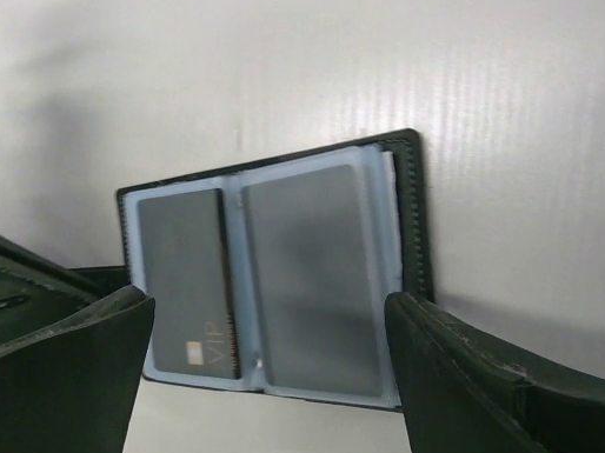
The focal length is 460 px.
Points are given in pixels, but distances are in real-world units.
Input: What distance is there between pixel (x=579, y=94) and pixel (x=86, y=22)? Reply in plain English.
Output: About 24.3 cm, straight-line.
Input: Of pixel (x=579, y=94) and pixel (x=409, y=127), which lies nearer to the camera? Reply in plain English.
Output: Going with pixel (x=579, y=94).
Input: So how far away from us is pixel (x=30, y=192) in this picture? Reply in plain English.
Output: Roughly 28.8 cm.
Input: the depth at pixel (x=571, y=348)? Reply in plain English.
Output: I'd estimate 15.2 cm.
Input: Between pixel (x=86, y=22) and pixel (x=525, y=214), which is further from where the shot was taken? Reply in plain English.
Output: The farther one is pixel (x=86, y=22).
Input: distance from pixel (x=30, y=192) to pixel (x=525, y=214)? Reply in plain English.
Output: approx 28.3 cm
Input: Straight-line distance, pixel (x=571, y=348) to pixel (x=409, y=127)? Reply in plain English.
Output: My estimate is 9.2 cm.
